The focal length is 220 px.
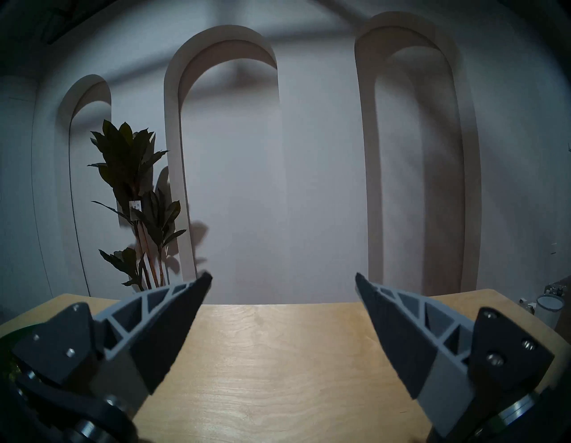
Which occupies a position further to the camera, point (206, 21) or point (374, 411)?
point (206, 21)

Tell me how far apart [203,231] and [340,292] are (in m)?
1.101

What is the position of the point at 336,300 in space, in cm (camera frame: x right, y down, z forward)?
(35.7, 52.3, 142.4)

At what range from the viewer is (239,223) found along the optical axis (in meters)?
1.628

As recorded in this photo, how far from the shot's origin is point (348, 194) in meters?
1.331

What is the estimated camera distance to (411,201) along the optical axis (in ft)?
4.800

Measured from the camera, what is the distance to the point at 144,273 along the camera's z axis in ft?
4.627

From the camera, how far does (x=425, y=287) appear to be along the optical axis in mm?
1516

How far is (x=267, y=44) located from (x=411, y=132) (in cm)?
114.6

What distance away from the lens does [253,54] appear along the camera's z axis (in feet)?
4.786

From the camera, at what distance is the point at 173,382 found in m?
0.268

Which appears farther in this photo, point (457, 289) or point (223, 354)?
point (457, 289)

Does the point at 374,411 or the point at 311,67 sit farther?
the point at 311,67

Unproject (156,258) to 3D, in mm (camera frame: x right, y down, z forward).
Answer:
(-898, 259, 1486)

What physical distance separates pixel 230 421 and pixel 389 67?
1.946 meters

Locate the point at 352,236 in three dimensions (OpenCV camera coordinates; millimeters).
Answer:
(443, 90, 1361)

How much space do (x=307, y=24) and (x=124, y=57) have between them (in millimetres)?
1405

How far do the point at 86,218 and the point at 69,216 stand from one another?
8.00 inches

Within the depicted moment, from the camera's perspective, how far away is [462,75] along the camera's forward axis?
119.8 centimetres

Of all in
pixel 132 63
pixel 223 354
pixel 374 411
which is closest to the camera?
pixel 374 411

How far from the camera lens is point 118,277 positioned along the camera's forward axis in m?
1.803

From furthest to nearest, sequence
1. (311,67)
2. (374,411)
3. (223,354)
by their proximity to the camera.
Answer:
(311,67) > (223,354) > (374,411)

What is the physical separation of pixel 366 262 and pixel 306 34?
4.968ft
